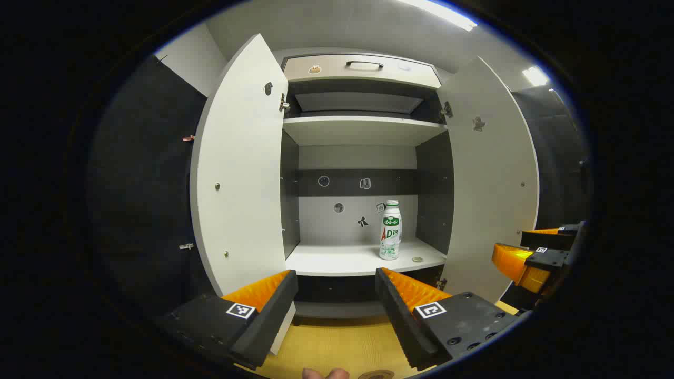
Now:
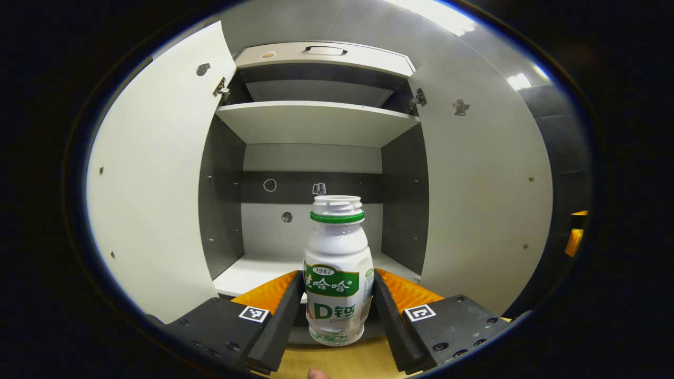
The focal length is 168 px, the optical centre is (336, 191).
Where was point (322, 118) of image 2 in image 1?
[369, 128]
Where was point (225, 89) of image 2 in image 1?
[286, 104]
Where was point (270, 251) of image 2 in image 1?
[324, 237]
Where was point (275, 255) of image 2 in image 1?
[328, 240]
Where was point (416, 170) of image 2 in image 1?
[445, 169]
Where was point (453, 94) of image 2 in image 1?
[473, 111]
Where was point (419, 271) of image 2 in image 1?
[445, 252]
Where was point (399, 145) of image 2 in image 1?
[430, 147]
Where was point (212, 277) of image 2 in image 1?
[285, 261]
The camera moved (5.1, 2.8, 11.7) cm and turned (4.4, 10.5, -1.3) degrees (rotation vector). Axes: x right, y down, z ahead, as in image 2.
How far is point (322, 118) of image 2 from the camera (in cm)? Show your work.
In image 1: (369, 128)
Lens distortion: too large to triangulate
Estimated depth ≈ 38.8 cm
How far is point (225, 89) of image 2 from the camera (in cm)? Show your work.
In image 1: (286, 104)
Lens distortion: too large to triangulate
Estimated depth ≈ 25.3 cm
